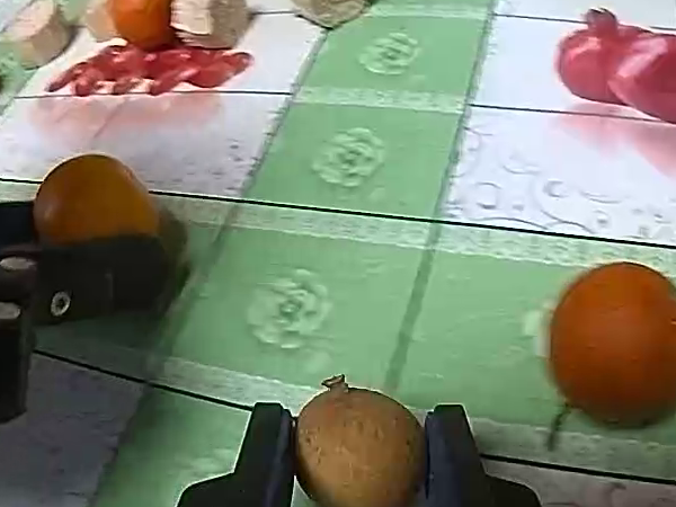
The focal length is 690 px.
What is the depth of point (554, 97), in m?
0.200
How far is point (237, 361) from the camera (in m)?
0.163
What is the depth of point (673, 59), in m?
0.201
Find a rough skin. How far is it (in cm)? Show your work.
Pixel: (361, 450)
Opposite edges: (298, 449), (424, 449)
Span in pixels = 424 − 298 = 126 px
Actual span ≈ 2.1 cm
Depth = focal length × actual span ÷ span in pixels = 690 × 2.1 ÷ 126 = 11.5 cm
